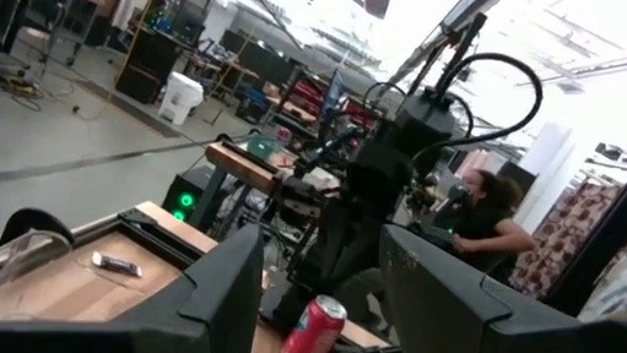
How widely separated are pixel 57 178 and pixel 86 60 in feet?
11.761

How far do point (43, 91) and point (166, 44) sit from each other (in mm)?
1643

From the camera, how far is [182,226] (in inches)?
34.24

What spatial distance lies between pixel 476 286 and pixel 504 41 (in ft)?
15.711

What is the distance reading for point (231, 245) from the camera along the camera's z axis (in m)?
0.088

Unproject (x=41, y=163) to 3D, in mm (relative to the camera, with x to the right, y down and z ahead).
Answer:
(-1846, -88, 2566)

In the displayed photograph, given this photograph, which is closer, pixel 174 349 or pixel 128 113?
pixel 174 349

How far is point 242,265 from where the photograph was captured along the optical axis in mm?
78

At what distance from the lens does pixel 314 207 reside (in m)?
0.442

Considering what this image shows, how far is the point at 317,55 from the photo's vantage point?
5.194 metres

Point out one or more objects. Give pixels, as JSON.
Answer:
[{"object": "person", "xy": [492, 215]}]

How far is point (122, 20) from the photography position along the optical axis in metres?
4.997

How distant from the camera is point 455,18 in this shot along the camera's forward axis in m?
2.736

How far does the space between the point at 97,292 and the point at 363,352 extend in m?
0.461

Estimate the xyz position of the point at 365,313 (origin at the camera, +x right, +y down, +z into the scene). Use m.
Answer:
(0.271, 0.728, 2.132)

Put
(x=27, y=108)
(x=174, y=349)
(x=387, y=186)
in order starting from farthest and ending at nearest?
1. (x=27, y=108)
2. (x=387, y=186)
3. (x=174, y=349)

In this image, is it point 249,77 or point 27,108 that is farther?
point 249,77

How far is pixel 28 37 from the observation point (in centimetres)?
428.4
